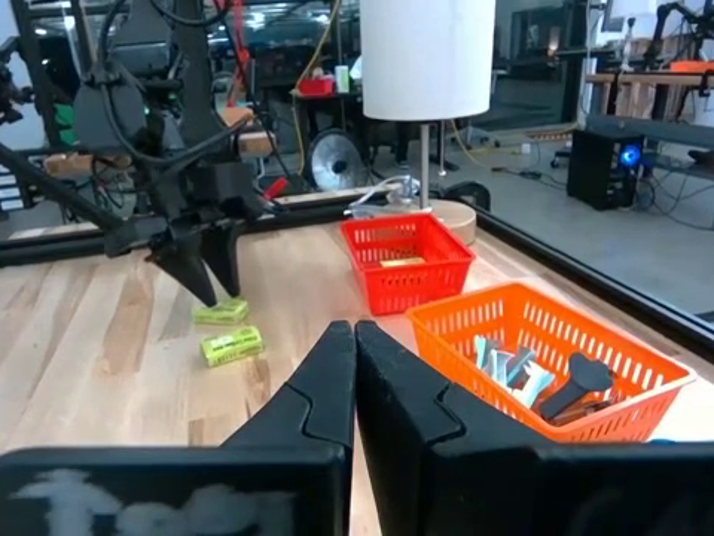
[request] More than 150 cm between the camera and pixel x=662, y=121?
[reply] yep
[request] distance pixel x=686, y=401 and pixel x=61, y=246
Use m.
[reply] 0.748 m
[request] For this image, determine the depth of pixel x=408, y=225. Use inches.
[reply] 24.3 in
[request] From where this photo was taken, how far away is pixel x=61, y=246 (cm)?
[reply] 67.2 cm
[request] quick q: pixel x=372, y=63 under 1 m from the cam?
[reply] yep
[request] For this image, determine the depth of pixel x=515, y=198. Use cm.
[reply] 396.3 cm
